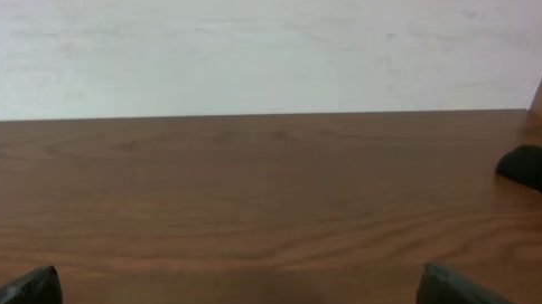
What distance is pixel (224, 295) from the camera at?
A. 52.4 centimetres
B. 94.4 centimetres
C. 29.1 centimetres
C. 29.1 centimetres
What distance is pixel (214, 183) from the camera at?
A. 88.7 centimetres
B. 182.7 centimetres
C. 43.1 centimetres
C. 43.1 centimetres
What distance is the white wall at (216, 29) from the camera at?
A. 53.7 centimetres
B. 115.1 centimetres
A. 53.7 centimetres
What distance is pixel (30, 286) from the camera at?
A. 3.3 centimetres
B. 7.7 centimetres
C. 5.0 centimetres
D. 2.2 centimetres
B. 7.7 centimetres
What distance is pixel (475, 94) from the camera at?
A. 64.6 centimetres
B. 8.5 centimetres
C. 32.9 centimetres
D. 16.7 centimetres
A. 64.6 centimetres
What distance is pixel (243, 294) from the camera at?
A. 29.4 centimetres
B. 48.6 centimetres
A. 29.4 centimetres
